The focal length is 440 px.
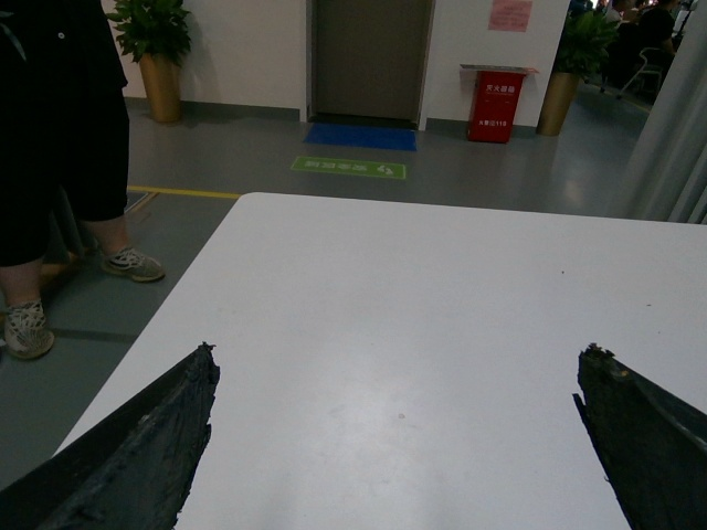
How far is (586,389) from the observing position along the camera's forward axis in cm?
9.7

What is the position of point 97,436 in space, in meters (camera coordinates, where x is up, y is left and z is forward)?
(-0.026, 0.041, 0.069)

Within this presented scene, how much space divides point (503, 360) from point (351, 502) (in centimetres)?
20.2

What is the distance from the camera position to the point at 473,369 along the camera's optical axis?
15.86 inches

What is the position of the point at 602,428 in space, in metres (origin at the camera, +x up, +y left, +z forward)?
(-0.032, -0.051, 0.090)

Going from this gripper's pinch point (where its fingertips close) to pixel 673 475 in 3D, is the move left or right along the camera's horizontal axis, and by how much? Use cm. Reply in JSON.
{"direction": "right", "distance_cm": 4.5}

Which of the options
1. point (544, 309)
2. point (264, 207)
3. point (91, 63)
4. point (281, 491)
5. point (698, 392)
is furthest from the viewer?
point (91, 63)

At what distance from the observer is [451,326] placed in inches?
18.12

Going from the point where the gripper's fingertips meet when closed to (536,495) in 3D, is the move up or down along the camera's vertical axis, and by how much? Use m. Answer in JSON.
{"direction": "down", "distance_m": 0.129}

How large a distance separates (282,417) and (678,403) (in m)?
0.31

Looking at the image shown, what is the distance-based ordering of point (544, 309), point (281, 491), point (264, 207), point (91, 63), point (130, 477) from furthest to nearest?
1. point (91, 63)
2. point (264, 207)
3. point (544, 309)
4. point (281, 491)
5. point (130, 477)

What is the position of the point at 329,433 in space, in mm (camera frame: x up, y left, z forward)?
(-123, 18, 337)

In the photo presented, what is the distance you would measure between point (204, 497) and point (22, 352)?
1285mm

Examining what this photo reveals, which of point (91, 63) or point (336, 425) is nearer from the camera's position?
point (336, 425)

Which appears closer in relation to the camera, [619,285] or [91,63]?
[619,285]

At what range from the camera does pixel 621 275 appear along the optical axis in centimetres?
56.2

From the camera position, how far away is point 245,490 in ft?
0.96

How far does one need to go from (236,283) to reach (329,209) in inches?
9.68

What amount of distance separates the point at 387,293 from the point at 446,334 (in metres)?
0.09

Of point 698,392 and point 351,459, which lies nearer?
point 351,459

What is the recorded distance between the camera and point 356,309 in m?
0.48

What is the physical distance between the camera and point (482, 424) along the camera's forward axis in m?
0.35

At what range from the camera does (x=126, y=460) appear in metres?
0.07

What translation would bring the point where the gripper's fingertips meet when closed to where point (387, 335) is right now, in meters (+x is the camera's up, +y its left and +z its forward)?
(-0.042, -0.025, 0.343)

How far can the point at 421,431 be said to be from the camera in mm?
340

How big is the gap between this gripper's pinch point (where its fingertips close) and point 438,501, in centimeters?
23.4

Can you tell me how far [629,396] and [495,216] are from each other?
0.65 meters
